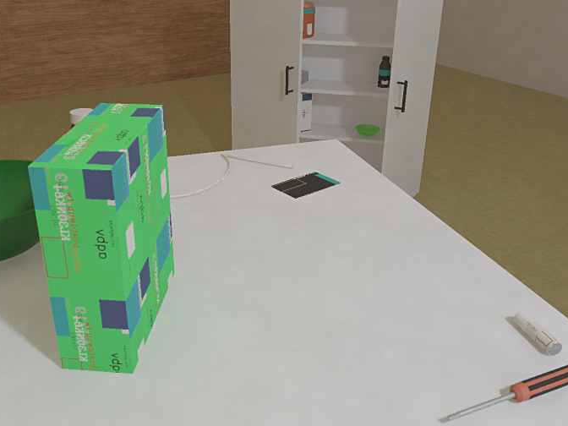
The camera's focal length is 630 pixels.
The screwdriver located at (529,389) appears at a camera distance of 498 millimetres.
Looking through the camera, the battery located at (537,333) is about 566 millimetres away.
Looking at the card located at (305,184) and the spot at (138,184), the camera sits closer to the spot at (138,184).
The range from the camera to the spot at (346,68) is 2651 millimetres.
